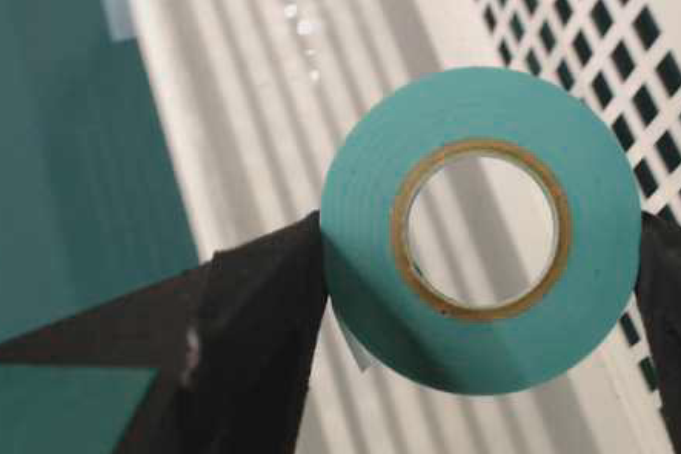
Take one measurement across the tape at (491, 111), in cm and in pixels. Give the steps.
Actual size ≈ 5.1 cm
Edge pixels: (480, 68), (480, 393)
Size in pixels = 393 - 68 = 325 px
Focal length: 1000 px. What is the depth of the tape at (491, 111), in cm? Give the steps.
Distance = focal length * actual size / size in pixels = 1000 * 5.1 / 325 = 15.7 cm
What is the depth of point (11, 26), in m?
0.36
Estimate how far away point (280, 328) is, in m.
0.13
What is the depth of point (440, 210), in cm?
35.4
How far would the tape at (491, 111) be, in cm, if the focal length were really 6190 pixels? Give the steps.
Distance = focal length * actual size / size in pixels = 6190 * 5.1 / 325 = 97.1 cm
